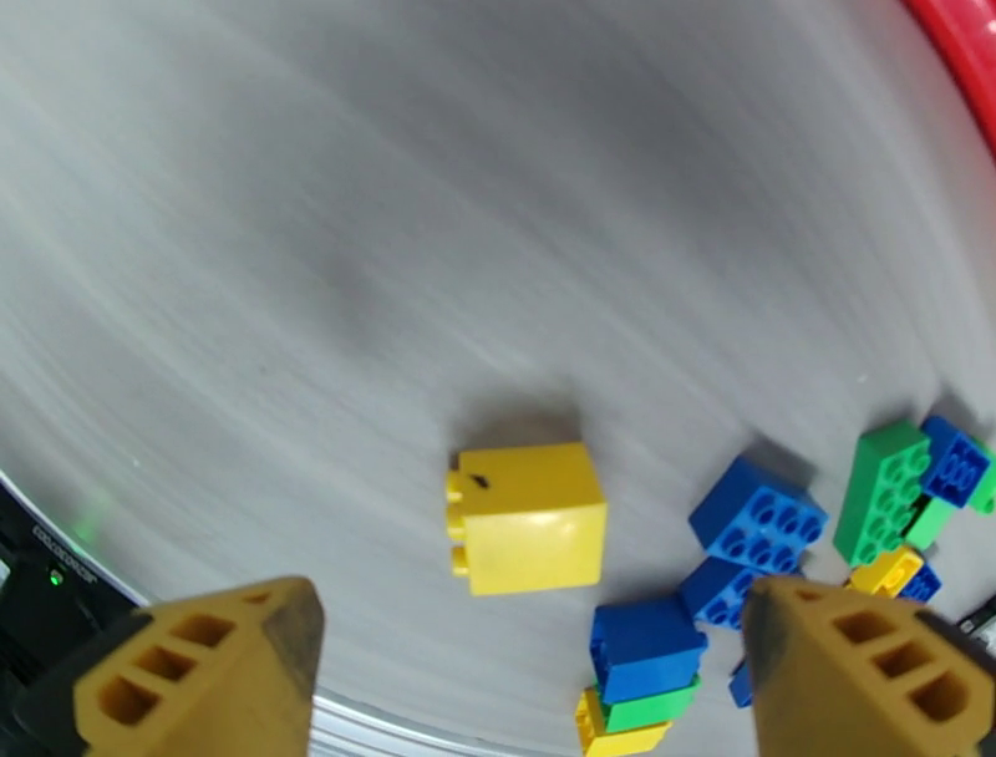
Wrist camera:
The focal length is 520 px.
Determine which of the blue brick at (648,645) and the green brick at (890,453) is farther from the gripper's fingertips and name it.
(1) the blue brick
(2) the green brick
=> 2
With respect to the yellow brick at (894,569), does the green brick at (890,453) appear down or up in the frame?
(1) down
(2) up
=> 2
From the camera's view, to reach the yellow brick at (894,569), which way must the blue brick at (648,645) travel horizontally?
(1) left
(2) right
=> 2
